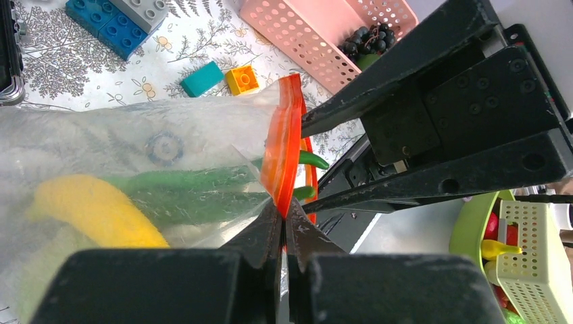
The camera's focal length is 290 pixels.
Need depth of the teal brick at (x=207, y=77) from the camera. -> 0.350 m or so.
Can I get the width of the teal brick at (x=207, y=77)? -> 0.024 m, roughly.
